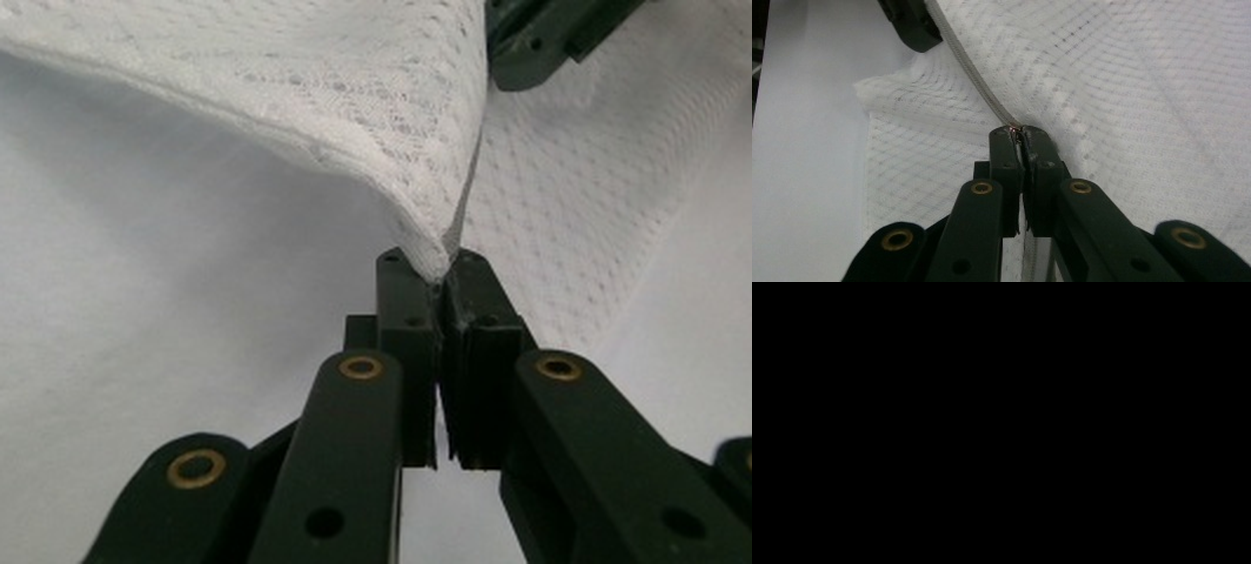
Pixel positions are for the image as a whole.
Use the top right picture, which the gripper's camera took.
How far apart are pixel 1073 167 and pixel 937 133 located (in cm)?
7.7

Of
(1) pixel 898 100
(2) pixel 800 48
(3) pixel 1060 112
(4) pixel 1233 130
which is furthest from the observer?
(2) pixel 800 48

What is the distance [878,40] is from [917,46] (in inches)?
3.26

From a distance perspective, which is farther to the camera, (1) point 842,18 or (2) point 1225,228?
(1) point 842,18

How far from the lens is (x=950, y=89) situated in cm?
14.3

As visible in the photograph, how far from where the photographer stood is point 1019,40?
10.3 cm

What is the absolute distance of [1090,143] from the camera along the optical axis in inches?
3.88

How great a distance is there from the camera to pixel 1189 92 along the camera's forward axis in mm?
130

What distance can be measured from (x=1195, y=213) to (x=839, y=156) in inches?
7.13

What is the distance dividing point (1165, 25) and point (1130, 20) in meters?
0.019

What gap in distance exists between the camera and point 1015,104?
0.103 metres

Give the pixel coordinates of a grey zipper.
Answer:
[968, 70]

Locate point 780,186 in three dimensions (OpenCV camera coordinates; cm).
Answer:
(-12.5, 2.6, 14.4)

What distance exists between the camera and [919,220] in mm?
122

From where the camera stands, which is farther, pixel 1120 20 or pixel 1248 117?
pixel 1120 20

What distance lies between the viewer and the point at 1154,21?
15.1 cm

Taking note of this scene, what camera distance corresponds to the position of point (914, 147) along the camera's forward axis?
5.60 inches

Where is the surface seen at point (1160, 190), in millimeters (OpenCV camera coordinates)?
(71, 22, 113)
